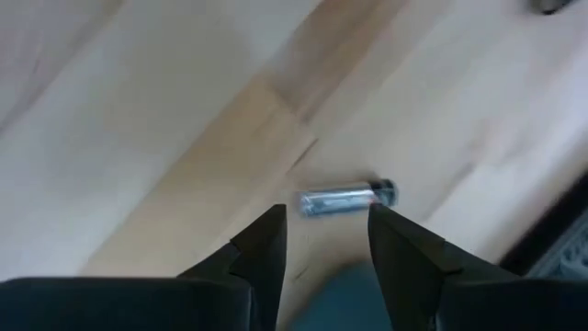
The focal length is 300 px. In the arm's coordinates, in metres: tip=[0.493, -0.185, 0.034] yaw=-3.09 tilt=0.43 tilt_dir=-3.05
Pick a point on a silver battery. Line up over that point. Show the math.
Silver battery: pixel (344, 199)
Where the gripper would land: (293, 189)
Gap right in the picture ≈ 0.025 m
Gap up in the picture ≈ -0.007 m
Picture right, in the arm's axes = (cos(yaw), sin(yaw)) = (cos(-3.09), sin(-3.09)) = (-0.999, -0.052)
Picture up, in the arm's axes = (-sin(yaw), cos(yaw)) = (0.052, -0.999)
Move = gap right · picture right + gap up · picture up = 0.025 · (-0.999, -0.052) + (-0.007) · (0.052, -0.999) = (-0.025, 0.006) m
Target = tip + move = (0.493, -0.185) + (-0.025, 0.006) = (0.468, -0.179) m
Length of the move = √((-0.025)² + 0.006²) = 0.026 m
Lined up before the move (within 0.02 m)? 0.026 ≥ 0.02, so no
